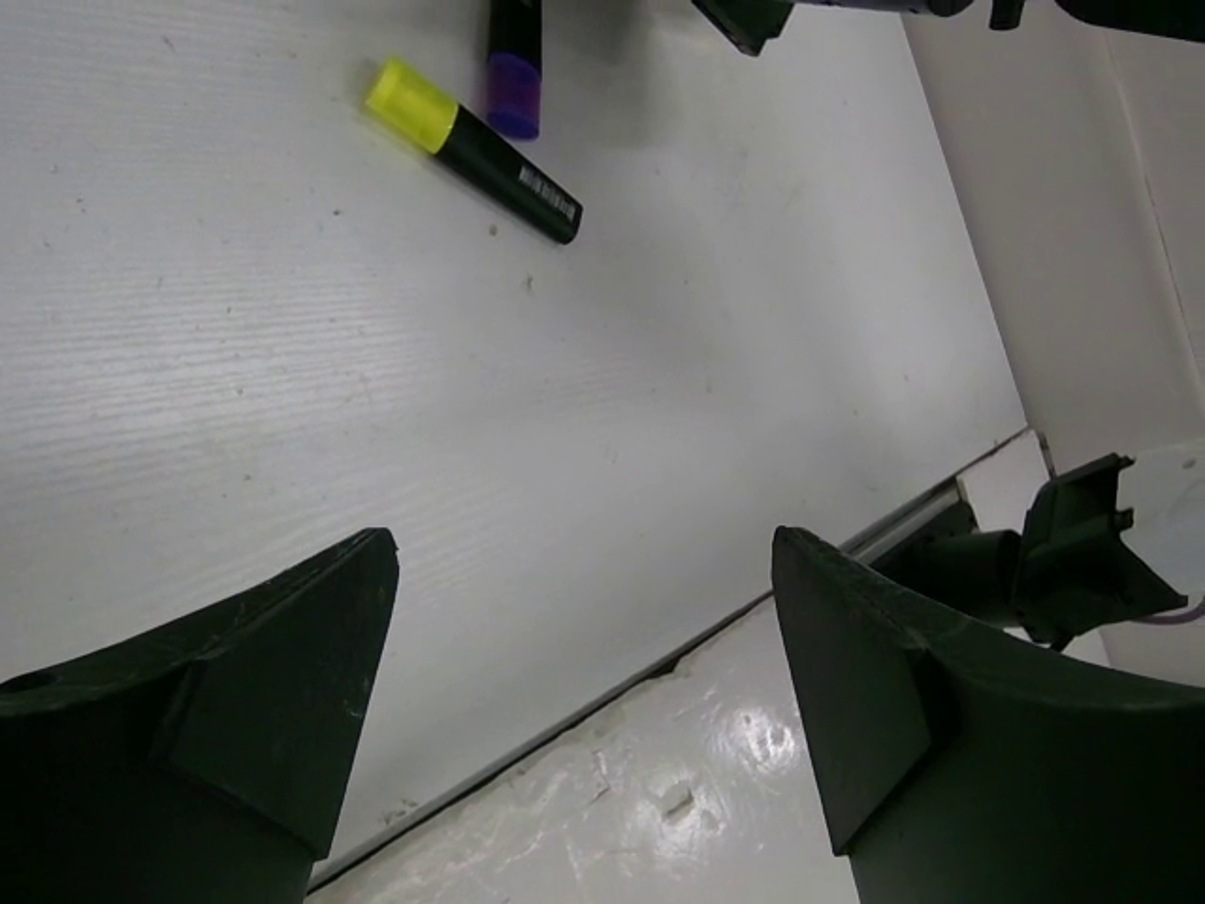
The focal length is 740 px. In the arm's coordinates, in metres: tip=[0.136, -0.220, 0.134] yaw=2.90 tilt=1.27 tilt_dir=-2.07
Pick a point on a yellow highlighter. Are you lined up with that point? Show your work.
Yellow highlighter: at (471, 147)
Spot straight below the gripper: (337, 599)
Offset right in the image ≈ 0.030 m
Offset up in the image ≈ 0.186 m
Image right, in the arm's axes = (cos(yaw), sin(yaw)) = (cos(2.90), sin(2.90)) = (-0.971, 0.239)
Image up, in the arm's axes = (-sin(yaw), cos(yaw)) = (-0.239, -0.971)
Move = offset right × image right + offset up × image up = 0.030 × (-0.971, 0.239) + 0.186 × (-0.239, -0.971) = (-0.074, -0.173) m
Goal = tip + move = (0.136, -0.220) + (-0.074, -0.173) = (0.062, -0.393) m
Length of the move = √((-0.074)² + (-0.173)²) = 0.188 m
Lined up (within 0.02 m)? 0.188 ≥ 0.02, so no
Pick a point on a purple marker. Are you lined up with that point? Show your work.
Purple marker: at (513, 66)
Spot straight below the gripper: (337, 599)
Offset right in the image ≈ 0.048 m
Offset up in the image ≈ 0.237 m
Image right, in the arm's axes = (cos(yaw), sin(yaw)) = (cos(2.90), sin(2.90)) = (-0.971, 0.239)
Image up, in the arm's axes = (-sin(yaw), cos(yaw)) = (-0.239, -0.971)
Move = offset right × image right + offset up × image up = 0.048 × (-0.971, 0.239) + 0.237 × (-0.239, -0.971) = (-0.103, -0.219) m
Goal = tip + move = (0.136, -0.220) + (-0.103, -0.219) = (0.033, -0.439) m
Length of the move = √((-0.103)² + (-0.219)²) = 0.242 m
Lined up (within 0.02 m)? 0.242 ≥ 0.02, so no
